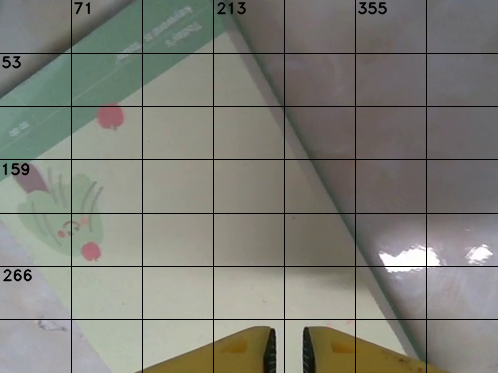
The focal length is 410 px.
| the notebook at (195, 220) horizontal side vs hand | Left. |
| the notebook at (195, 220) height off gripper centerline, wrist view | Up by 0.015 metres. |
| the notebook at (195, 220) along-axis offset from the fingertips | 0.032 metres. |
